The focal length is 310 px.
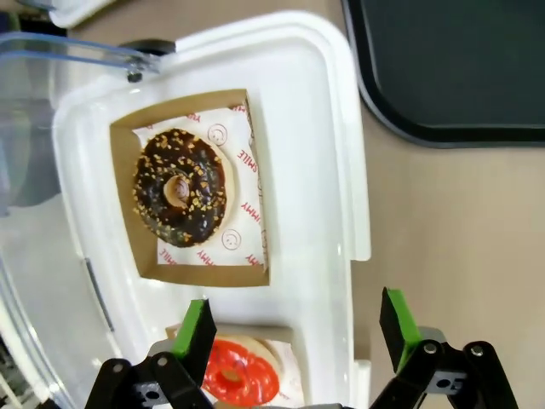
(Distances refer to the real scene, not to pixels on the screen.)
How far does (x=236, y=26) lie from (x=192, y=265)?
20.1 centimetres

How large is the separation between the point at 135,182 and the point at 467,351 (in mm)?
248

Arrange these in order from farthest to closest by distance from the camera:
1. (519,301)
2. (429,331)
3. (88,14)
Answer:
1. (88,14)
2. (519,301)
3. (429,331)

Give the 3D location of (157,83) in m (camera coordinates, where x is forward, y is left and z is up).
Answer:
(0.241, 0.100, 0.109)

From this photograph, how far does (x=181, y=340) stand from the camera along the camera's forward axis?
4.40 inches

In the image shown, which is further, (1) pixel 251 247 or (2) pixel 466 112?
(1) pixel 251 247

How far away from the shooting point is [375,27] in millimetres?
191

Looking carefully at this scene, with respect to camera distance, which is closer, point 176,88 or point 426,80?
point 426,80

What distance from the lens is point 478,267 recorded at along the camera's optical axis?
213 mm

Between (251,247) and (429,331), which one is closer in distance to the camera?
(429,331)

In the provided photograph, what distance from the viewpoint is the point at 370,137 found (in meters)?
0.213

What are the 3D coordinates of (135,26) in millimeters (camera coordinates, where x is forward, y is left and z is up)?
(240, 131, 175)

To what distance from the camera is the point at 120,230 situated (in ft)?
0.978

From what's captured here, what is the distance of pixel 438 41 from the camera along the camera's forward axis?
18.1cm

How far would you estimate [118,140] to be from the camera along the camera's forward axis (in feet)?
0.789

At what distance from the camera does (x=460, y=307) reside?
225 mm

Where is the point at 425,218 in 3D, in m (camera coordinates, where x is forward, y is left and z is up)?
(0.217, -0.117, -0.007)

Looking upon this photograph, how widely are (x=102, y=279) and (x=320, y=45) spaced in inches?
12.93

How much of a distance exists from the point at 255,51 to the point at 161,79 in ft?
0.289

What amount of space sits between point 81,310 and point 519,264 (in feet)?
1.456

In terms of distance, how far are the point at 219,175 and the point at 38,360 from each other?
9.56 inches

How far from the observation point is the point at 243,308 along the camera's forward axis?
10.91 inches

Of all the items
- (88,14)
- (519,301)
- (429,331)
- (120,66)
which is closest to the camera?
(429,331)
